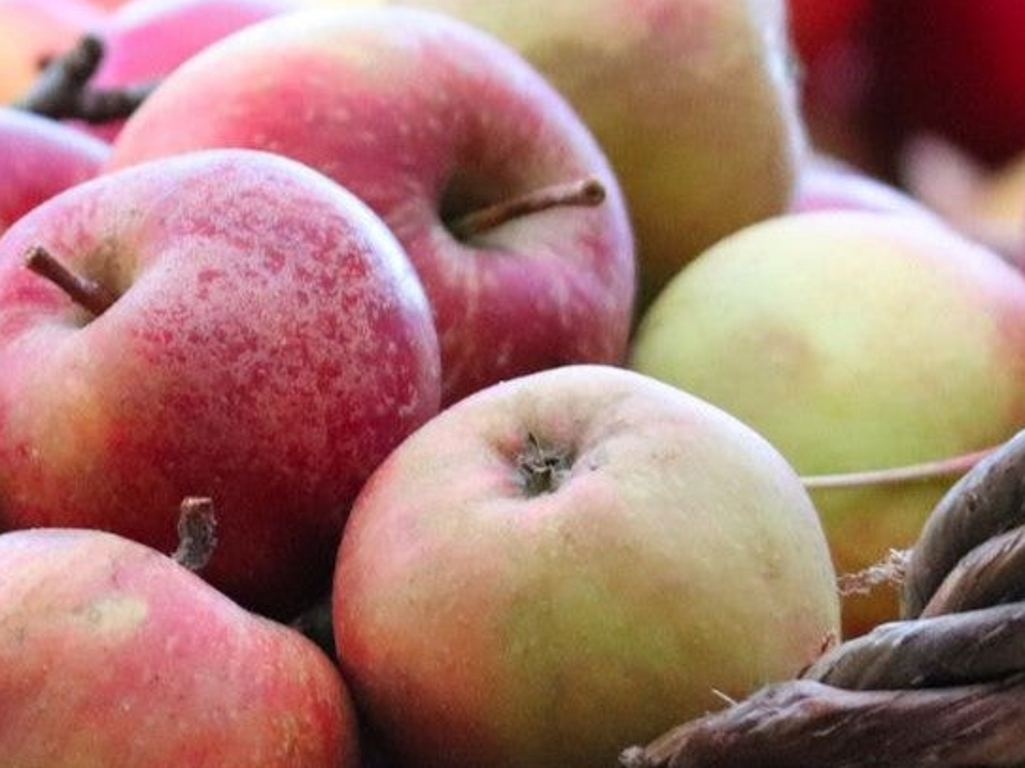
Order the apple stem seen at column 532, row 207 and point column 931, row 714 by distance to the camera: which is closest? point column 931, row 714
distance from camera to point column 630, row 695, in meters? 0.460
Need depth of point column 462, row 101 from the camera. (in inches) 21.2
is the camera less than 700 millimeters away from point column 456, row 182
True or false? True.
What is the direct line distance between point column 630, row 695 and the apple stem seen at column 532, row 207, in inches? 3.7
